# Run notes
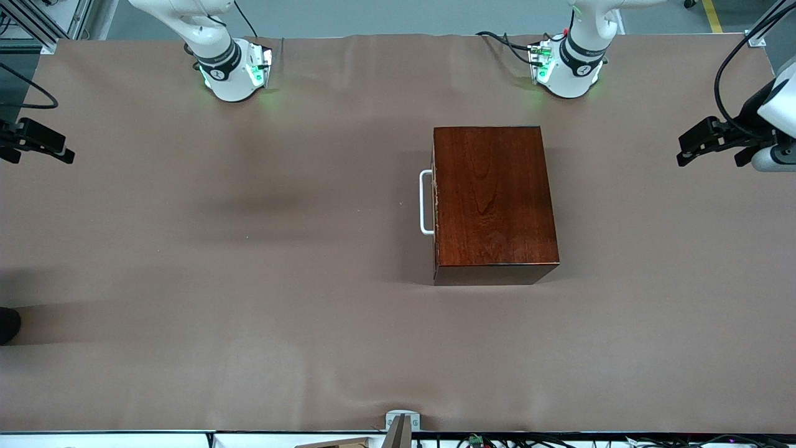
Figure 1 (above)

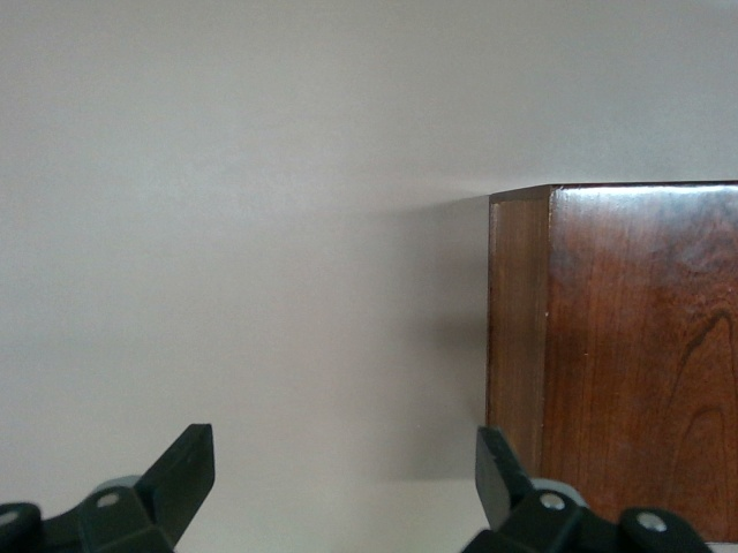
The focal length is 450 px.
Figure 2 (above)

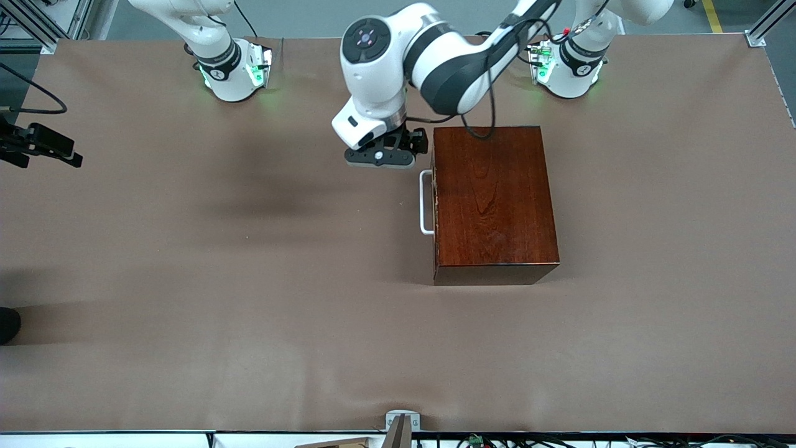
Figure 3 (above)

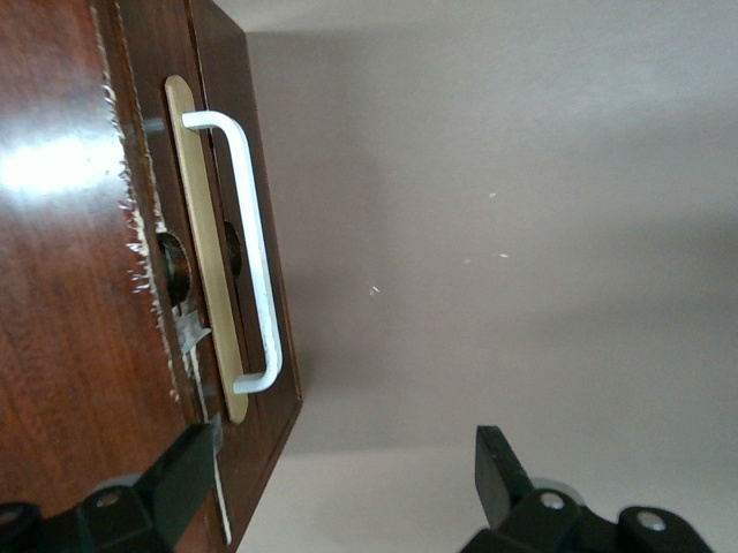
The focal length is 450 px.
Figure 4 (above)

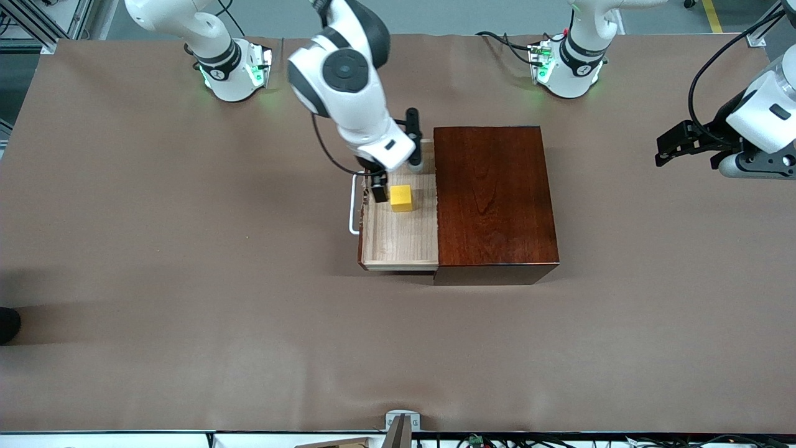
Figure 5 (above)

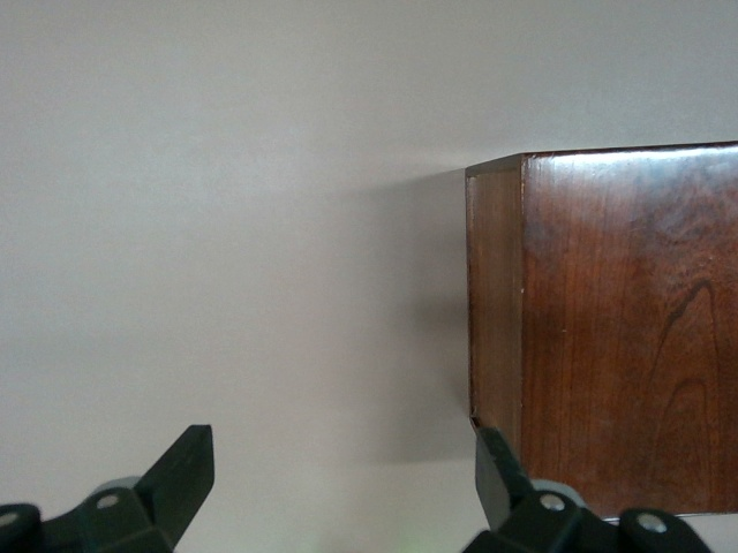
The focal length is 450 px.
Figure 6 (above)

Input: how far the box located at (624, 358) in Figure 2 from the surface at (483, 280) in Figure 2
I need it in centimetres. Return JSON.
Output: {"answer_cm": 23.1}
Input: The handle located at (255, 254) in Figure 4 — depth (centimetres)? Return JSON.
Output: {"answer_cm": 25.8}
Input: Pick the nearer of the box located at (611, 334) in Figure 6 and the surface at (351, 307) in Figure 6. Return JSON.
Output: {"answer": "box located at (611, 334) in Figure 6"}
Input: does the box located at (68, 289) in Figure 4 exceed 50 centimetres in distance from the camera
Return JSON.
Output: {"answer": false}
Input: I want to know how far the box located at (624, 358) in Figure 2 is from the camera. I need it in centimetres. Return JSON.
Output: {"answer_cm": 40.2}
